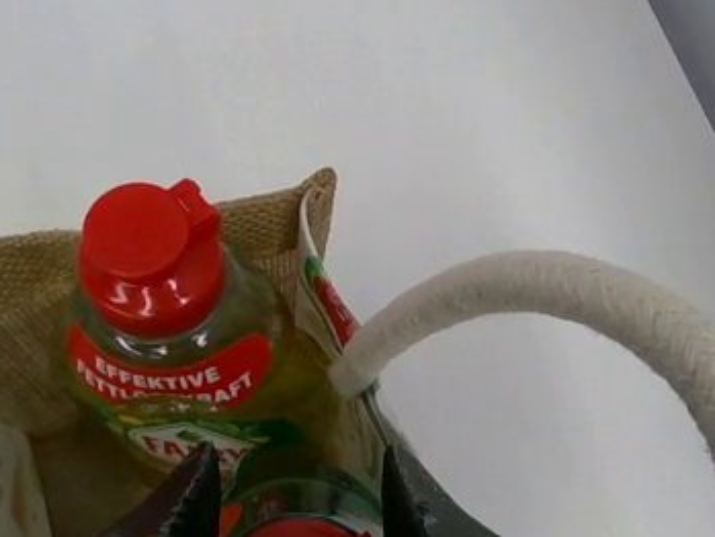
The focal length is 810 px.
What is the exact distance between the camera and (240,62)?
0.427m

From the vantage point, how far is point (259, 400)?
0.678ft

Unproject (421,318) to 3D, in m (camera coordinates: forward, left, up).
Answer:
(0.158, -0.012, -0.010)

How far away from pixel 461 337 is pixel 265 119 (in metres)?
0.148

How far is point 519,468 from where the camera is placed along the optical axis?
34.7 centimetres

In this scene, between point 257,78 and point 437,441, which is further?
point 257,78

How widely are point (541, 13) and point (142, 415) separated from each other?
0.344 m

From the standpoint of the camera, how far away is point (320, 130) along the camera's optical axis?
1.355ft

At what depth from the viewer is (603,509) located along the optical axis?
0.342 metres

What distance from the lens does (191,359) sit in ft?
0.593

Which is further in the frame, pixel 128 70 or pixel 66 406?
pixel 128 70

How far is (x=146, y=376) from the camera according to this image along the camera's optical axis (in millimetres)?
182

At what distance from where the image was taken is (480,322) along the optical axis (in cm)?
37.5

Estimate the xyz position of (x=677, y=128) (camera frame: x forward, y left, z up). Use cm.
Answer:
(43.1, -16.5, 7.2)

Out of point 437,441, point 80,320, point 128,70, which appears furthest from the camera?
point 128,70

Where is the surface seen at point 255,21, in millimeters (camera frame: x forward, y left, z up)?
(439, 55, 130)

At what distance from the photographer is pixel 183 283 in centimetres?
16.3

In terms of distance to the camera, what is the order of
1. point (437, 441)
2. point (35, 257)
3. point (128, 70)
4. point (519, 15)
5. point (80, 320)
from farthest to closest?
point (519, 15) → point (128, 70) → point (437, 441) → point (35, 257) → point (80, 320)

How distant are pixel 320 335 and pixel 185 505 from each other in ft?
0.383

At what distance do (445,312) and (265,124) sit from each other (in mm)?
282

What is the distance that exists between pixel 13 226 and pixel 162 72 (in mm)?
111

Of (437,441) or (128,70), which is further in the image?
(128,70)

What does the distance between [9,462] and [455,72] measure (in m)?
0.292
